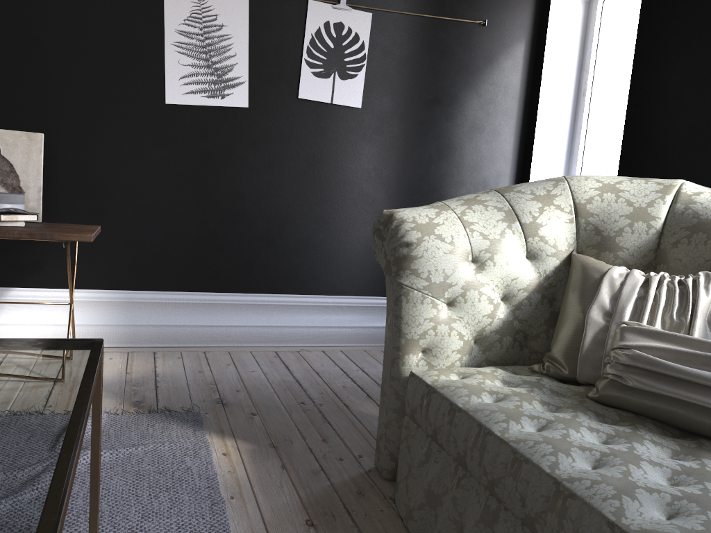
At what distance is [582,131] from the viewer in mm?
4173

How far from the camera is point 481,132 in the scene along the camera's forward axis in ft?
13.6

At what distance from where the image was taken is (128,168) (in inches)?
136

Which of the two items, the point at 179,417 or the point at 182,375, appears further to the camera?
the point at 182,375

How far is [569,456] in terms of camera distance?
4.56 feet

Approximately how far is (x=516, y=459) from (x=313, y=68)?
2.88 metres

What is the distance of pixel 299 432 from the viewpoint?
8.32 feet

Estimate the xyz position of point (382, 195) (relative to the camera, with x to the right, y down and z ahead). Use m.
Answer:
(0.18, -0.54, 3.98)

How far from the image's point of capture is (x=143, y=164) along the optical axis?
3484 mm

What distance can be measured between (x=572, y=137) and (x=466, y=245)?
254 centimetres

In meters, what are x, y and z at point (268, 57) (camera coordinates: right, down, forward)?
(-0.51, -1.30, 3.62)

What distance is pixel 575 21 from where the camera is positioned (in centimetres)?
413

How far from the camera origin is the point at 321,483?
210 centimetres

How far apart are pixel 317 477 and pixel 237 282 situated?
185 cm

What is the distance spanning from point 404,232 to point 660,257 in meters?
0.90

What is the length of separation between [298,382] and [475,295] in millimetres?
1363

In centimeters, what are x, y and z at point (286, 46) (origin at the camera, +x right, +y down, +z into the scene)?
(-41, -138, 364)

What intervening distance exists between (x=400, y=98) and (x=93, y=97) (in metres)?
1.81

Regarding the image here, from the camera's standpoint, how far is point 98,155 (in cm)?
340

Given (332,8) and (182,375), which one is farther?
(332,8)

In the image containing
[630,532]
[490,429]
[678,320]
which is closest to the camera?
[630,532]

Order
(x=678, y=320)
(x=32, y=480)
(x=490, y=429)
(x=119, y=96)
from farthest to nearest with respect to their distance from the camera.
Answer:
(x=119, y=96), (x=678, y=320), (x=490, y=429), (x=32, y=480)

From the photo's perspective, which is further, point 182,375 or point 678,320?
point 182,375
